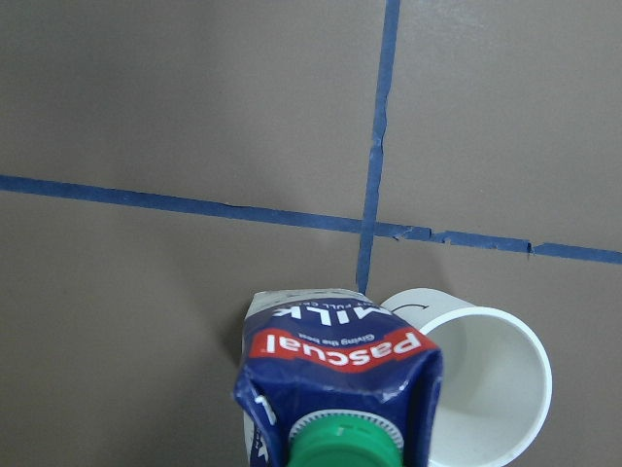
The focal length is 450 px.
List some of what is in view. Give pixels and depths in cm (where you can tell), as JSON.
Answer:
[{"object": "milk", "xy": [335, 378]}, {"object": "cup", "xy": [481, 389], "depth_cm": 30.1}]

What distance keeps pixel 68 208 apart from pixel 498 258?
0.304 m

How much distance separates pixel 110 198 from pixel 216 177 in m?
0.071

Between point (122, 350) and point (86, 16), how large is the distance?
0.221m

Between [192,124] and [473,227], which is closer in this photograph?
[192,124]

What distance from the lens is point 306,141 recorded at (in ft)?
1.032

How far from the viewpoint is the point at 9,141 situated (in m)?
0.289

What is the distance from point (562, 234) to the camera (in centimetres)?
34.5

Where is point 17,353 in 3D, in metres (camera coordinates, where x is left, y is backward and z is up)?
(0.194, -0.298, -0.078)

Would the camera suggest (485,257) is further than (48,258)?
Yes

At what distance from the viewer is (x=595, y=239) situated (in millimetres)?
350

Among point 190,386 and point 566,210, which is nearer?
point 190,386

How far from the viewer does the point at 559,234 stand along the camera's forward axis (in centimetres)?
34.5

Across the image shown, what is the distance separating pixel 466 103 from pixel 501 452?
0.233 meters

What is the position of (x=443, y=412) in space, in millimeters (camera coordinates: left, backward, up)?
(-91, -310, -121)

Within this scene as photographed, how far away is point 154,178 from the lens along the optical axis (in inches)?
11.91

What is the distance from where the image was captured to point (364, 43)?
316mm

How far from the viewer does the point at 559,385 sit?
1.159 ft
